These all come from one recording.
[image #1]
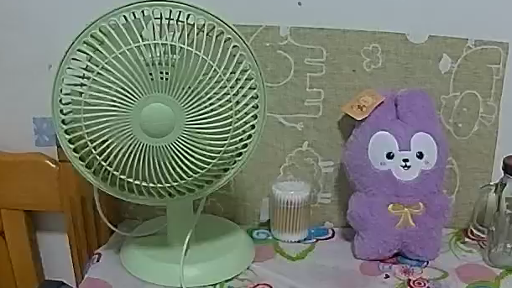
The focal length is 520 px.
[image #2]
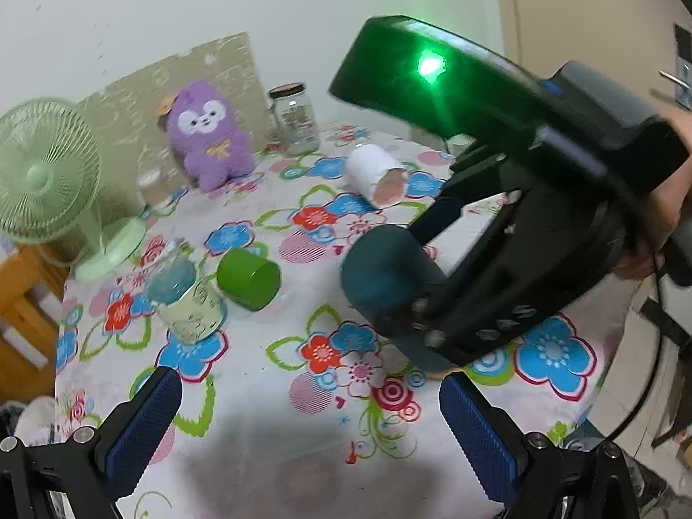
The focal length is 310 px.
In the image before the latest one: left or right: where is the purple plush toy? right
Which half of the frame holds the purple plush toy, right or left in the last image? left
